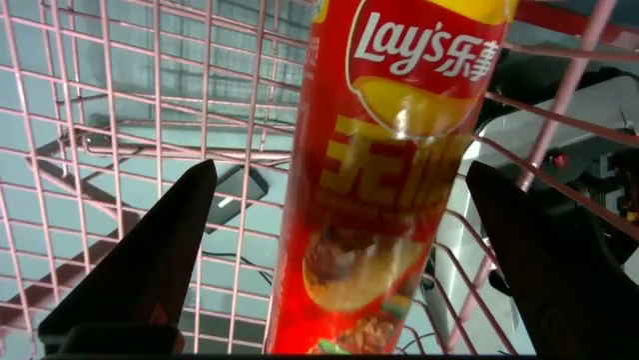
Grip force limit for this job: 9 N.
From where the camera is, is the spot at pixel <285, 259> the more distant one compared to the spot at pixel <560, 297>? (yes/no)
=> Yes.
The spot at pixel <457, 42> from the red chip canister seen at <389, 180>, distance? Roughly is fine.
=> Roughly 0.04 meters.
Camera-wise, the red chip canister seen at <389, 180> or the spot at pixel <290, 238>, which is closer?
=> The red chip canister seen at <389, 180>.
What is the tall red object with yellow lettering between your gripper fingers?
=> It is a canister of Lay's potato chips.
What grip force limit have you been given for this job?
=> The grip force limit is 9 N.
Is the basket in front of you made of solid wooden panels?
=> No, it is made of open metal wire.
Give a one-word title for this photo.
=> Snack
